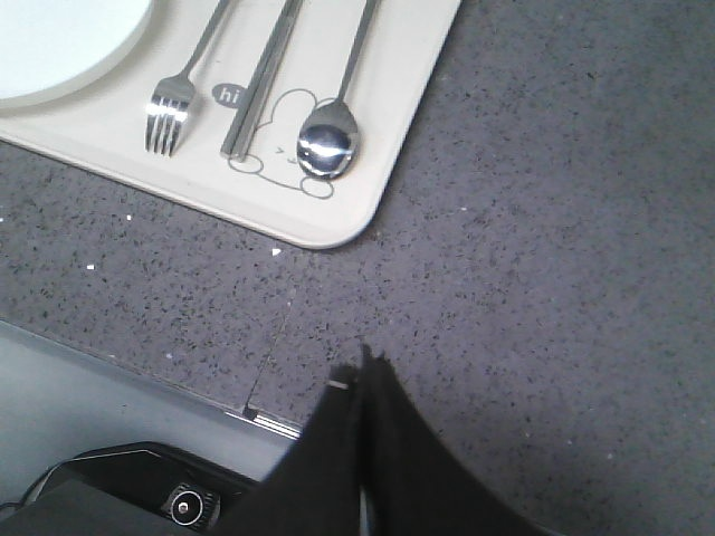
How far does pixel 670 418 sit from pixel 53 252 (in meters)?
0.342

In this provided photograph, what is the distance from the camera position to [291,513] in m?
0.065

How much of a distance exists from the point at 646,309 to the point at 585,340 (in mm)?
39

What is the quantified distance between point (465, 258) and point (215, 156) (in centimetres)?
16.3

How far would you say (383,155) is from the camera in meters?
0.337

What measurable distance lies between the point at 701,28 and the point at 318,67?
10.44 inches

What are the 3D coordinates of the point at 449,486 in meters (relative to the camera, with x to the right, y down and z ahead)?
(0.012, 0.030, 0.071)

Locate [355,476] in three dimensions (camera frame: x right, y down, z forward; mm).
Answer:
(0, 31, 76)

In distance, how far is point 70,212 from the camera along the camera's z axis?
1.059 feet

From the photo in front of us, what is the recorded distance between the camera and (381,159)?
0.336 m

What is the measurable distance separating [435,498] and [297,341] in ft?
0.759

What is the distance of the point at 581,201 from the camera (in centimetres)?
32.9

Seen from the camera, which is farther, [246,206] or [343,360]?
[246,206]

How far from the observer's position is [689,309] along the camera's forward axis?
30.4 centimetres

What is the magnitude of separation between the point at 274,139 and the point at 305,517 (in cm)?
30.0

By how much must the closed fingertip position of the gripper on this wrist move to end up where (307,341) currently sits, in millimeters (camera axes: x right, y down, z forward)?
(-28, 14, 179)

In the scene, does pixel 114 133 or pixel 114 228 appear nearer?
pixel 114 228

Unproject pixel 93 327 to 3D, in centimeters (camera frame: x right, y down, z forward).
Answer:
(-14.0, 3.9, 29.7)

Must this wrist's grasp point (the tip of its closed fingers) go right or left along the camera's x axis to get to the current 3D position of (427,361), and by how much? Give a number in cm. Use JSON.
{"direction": "right", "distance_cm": 3.6}

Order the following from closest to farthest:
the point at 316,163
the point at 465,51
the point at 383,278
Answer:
the point at 383,278 → the point at 316,163 → the point at 465,51

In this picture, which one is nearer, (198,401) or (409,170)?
(198,401)

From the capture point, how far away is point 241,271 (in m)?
0.310

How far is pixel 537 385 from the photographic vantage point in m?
0.287

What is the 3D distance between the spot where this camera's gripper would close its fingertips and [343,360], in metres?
0.177

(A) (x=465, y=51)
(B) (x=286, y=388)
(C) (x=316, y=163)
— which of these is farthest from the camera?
(A) (x=465, y=51)

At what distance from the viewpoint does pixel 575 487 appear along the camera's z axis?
0.882ft

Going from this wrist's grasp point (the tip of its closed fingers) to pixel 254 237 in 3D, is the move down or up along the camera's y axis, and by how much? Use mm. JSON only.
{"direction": "up", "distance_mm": 42}
